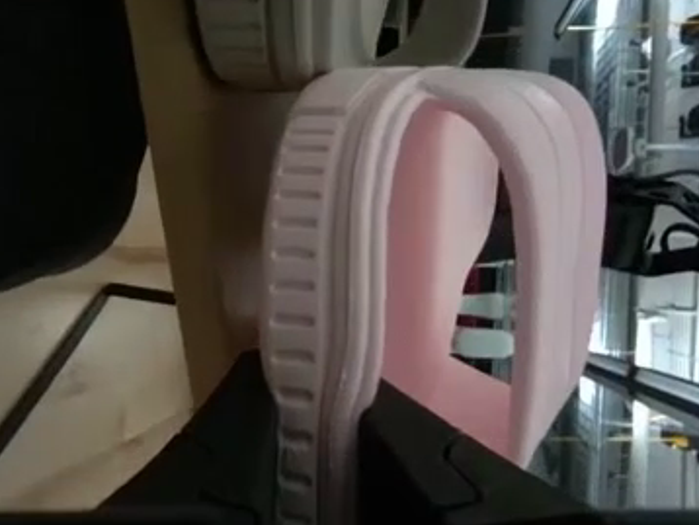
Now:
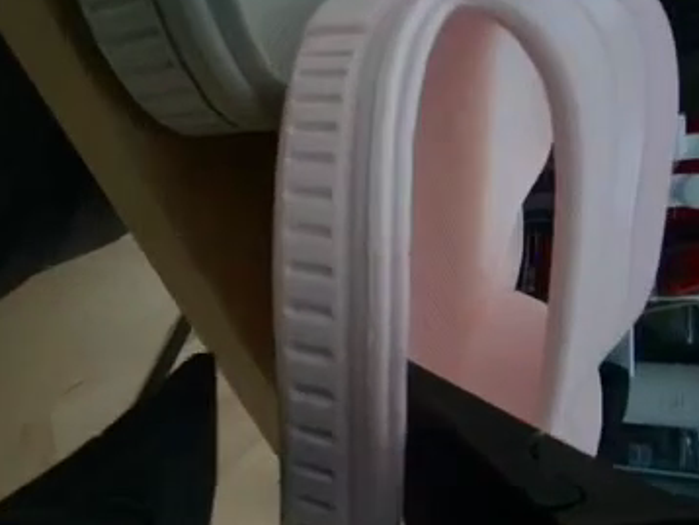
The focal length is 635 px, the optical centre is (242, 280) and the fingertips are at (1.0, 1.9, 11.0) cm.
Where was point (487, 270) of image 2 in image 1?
[438, 333]
